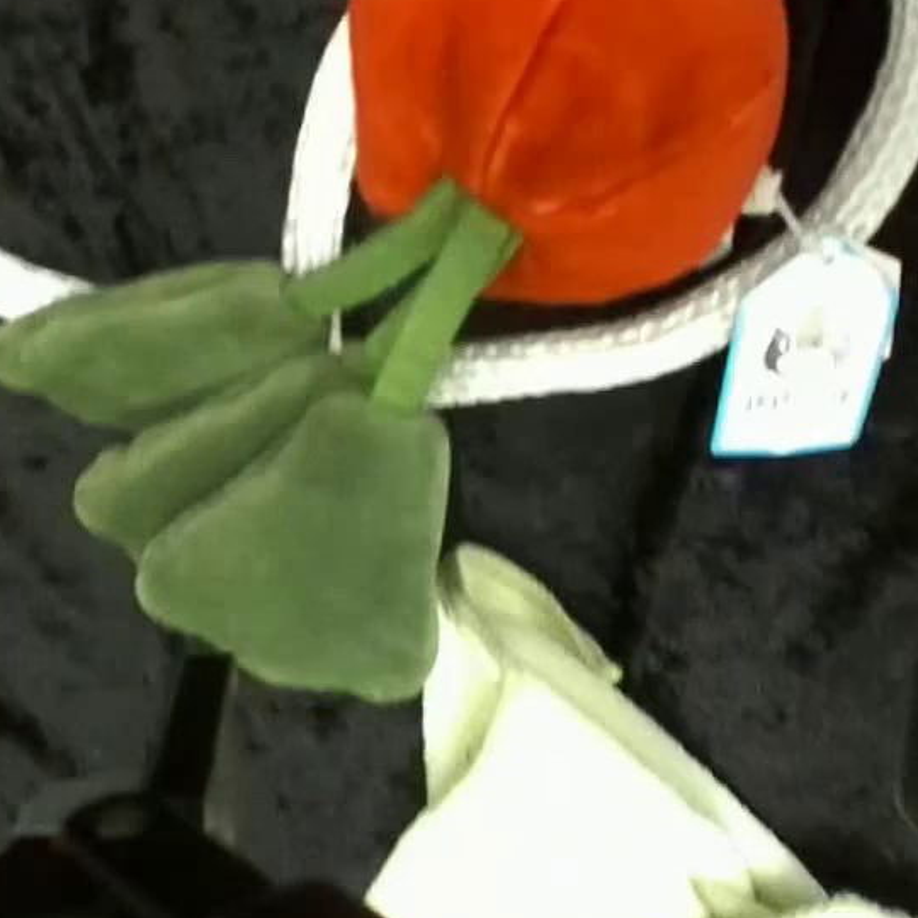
Q1. What's your best estimate of how long the small tag at (808, 352) is in cm?
A1. 5.0

Q2. Not the length, the width: how wide is the small tag at (808, 352) in cm?
A2. 3.3

Q3. How far into the scene is the small tag at (808, 352), counting from the camera in cm?
A3. 26.9

